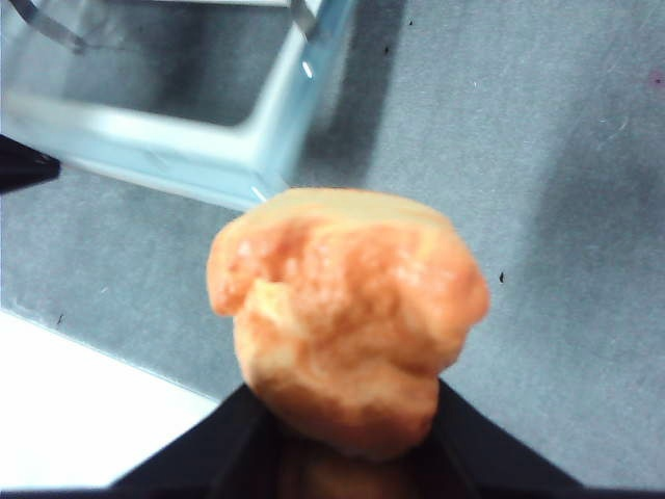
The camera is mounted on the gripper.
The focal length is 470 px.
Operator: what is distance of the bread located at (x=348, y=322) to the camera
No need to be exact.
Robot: 7 cm.
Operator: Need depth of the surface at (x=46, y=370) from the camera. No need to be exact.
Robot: 39 cm.
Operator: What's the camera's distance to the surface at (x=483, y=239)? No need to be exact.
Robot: 27 cm.
